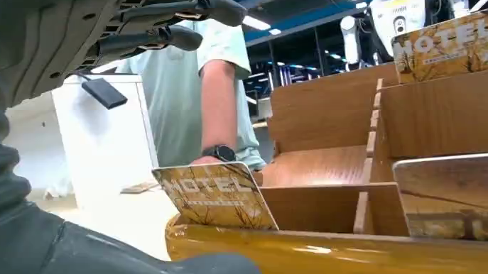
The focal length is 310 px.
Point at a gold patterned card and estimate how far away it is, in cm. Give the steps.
Position in the image: (452, 47)
Endpoints: (443, 22), (453, 75)
Size in the image = √((453 − 443)² + (75 − 22)²) = 54 px
Physical size ≈ 3.4 cm
Depth = focal length × physical size ÷ size in the image = 310 × 3.4 ÷ 54 = 19.5 cm
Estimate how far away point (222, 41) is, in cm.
78.6
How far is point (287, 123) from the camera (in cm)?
27.8
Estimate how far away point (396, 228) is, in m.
0.133
